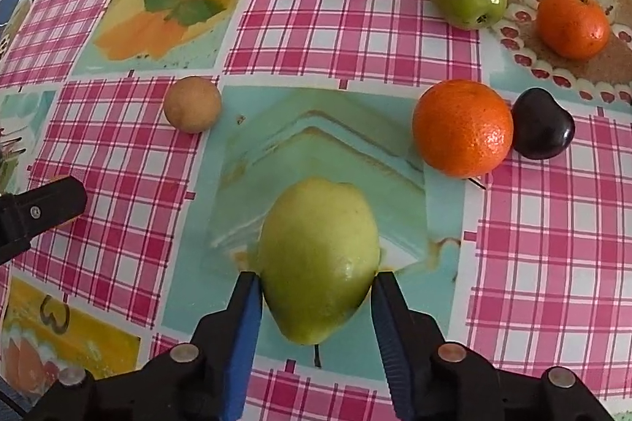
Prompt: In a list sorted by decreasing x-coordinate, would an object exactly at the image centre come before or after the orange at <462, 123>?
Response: after

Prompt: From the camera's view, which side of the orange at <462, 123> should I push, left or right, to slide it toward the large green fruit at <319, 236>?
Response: right

